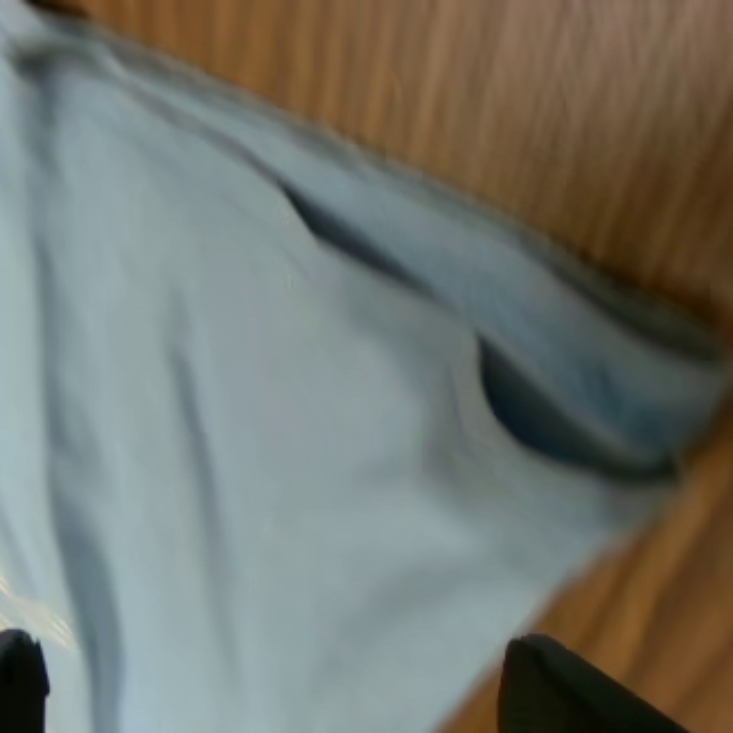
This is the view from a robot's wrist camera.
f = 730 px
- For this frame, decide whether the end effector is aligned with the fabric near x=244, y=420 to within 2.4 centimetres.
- yes
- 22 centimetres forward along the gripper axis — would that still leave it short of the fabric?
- no
